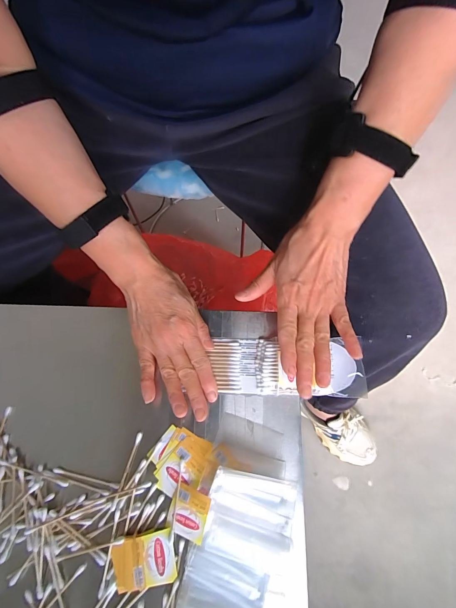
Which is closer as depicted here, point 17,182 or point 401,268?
point 17,182

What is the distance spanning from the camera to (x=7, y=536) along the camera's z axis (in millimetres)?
286

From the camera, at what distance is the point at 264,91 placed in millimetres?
324

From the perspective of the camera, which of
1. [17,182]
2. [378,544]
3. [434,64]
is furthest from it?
[378,544]

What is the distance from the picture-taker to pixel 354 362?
329mm

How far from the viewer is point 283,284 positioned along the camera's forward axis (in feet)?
0.99

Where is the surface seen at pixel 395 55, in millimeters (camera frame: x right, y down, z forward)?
(127, -188, 228)

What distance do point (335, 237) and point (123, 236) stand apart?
0.21 m

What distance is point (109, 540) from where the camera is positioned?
29.0 cm

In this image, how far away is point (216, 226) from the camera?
0.93 m

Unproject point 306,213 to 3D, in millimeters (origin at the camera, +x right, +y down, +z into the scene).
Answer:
(78, -90, 298)

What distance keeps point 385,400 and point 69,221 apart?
0.80 meters

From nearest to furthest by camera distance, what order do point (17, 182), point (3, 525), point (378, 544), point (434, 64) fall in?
point (434, 64) → point (17, 182) → point (3, 525) → point (378, 544)

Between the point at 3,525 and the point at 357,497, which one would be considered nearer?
the point at 3,525

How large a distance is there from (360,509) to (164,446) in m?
0.63

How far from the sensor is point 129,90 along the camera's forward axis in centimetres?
30.8

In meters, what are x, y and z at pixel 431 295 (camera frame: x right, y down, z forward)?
(0.223, -0.010, 0.330)

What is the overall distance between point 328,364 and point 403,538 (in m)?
0.68

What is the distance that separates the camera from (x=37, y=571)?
0.28 metres

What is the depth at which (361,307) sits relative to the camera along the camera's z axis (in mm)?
359

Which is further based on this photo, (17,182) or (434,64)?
(17,182)

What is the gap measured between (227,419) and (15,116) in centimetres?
33.2

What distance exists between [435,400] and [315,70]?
79.3 cm
